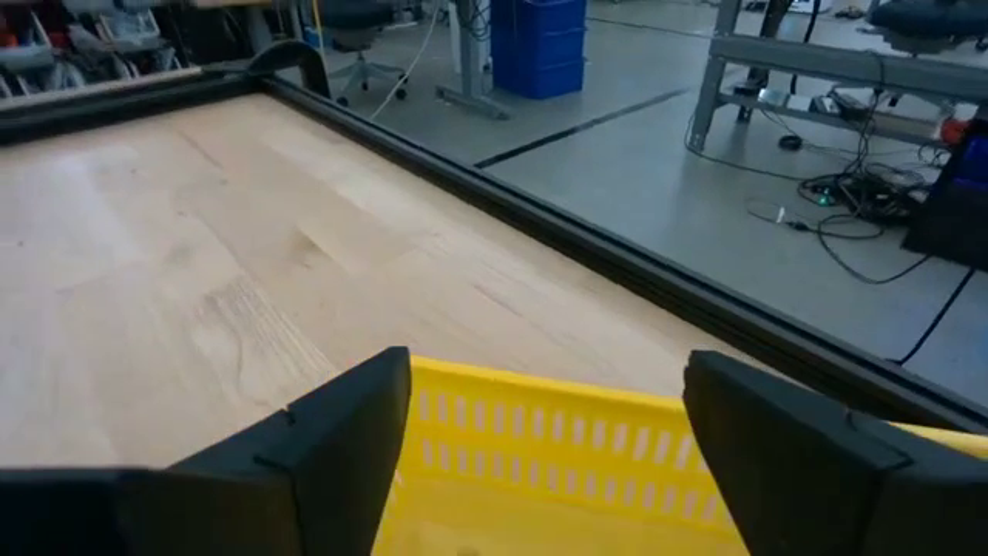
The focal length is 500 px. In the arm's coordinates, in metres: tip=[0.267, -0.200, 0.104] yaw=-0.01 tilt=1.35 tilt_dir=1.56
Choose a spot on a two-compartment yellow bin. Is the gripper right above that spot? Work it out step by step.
Two-compartment yellow bin: at (550, 465)
Going straight down, the gripper lands: below the picture
Error right in the picture ≈ 0.007 m
Error up in the picture ≈ 0.030 m
Picture right, in the arm's axes = (cos(yaw), sin(yaw)) = (cos(-0.01), sin(-0.01)) = (1.000, -0.010)
Picture up, in the arm's axes = (-sin(yaw), cos(yaw)) = (0.010, 1.000)
Move = error right × picture right + error up × picture up = 0.007 × (1.000, -0.010) + 0.030 × (0.010, 1.000) = (0.007, 0.030) m
Goal = tip + move = (0.267, -0.200) + (0.007, 0.030) = (0.274, -0.170) m
Distance to move = √(0.007² + 0.030²) = 0.031 m
Lined up (within 0.02 m)? 0.031 ≥ 0.02, so no
